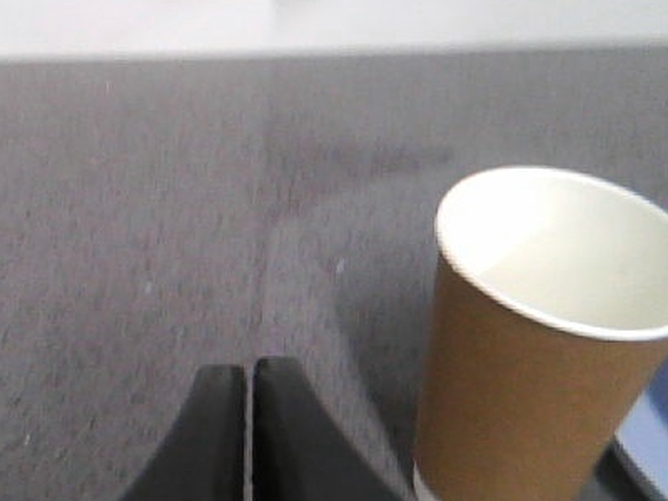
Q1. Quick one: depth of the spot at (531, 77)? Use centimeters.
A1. 64.9 centimeters

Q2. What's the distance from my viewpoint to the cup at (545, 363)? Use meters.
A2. 0.268 meters

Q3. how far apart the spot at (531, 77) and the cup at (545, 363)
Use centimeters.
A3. 42.5 centimeters

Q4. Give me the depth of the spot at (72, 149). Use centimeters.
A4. 51.0 centimeters

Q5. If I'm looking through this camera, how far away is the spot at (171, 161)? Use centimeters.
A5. 51.3 centimeters

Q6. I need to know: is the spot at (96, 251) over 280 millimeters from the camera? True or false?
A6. True

